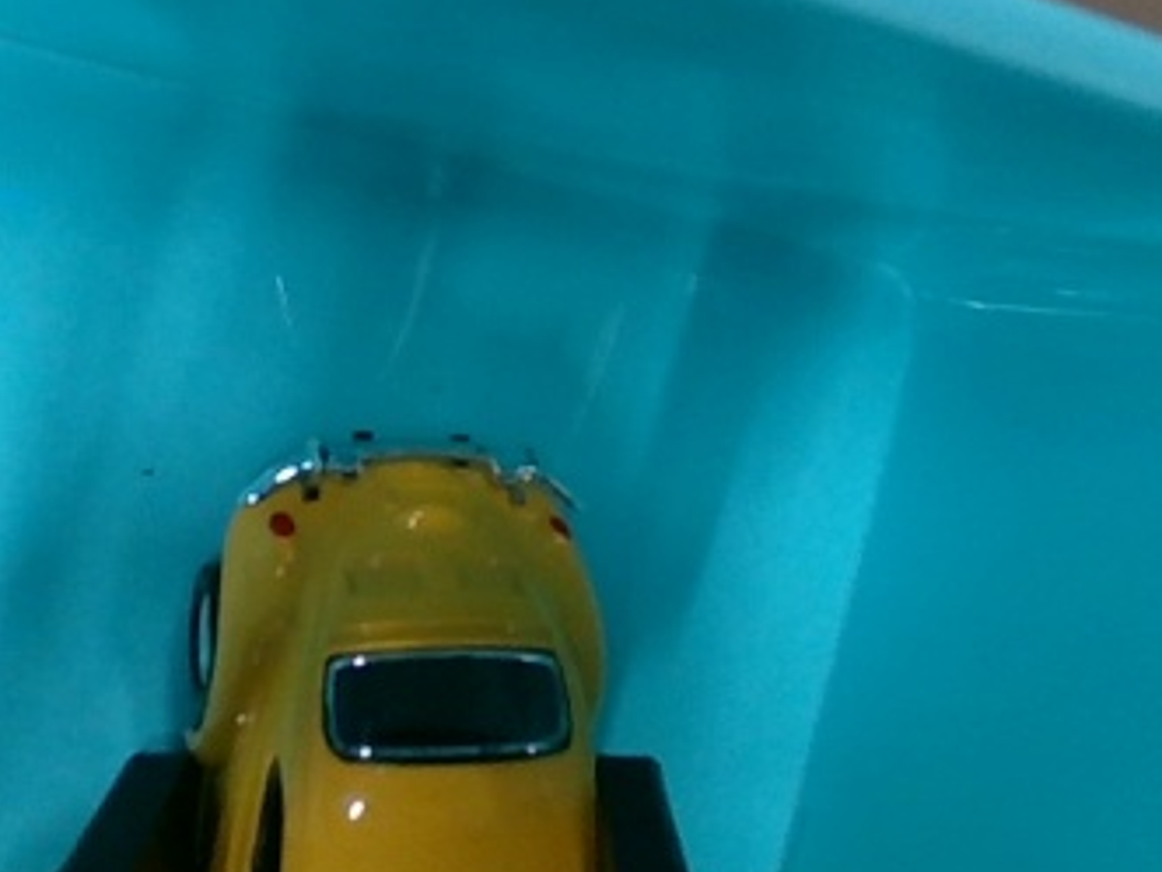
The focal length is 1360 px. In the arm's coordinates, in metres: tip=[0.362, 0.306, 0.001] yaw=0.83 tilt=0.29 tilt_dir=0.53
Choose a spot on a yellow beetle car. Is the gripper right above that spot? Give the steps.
Yellow beetle car: pixel (393, 625)
Where the gripper would land: (394, 829)
Error right in the picture ≈ -0.003 m
Error up in the picture ≈ 0.035 m
Picture right, in the arm's axes = (cos(yaw), sin(yaw)) = (cos(0.83), sin(0.83)) = (0.675, 0.738)
Picture up, in the arm's axes = (-sin(yaw), cos(yaw)) = (-0.738, 0.675)
Move = error right × picture right + error up × picture up = -0.003 × (0.675, 0.738) + 0.035 × (-0.738, 0.675) = (-0.028, 0.021) m
Goal = tip + move = (0.362, 0.306) + (-0.028, 0.021) = (0.334, 0.327) m
Distance to move = √((-0.028)² + 0.021²) = 0.035 m
Lined up (within 0.02 m)? 0.035 ≥ 0.02, so no
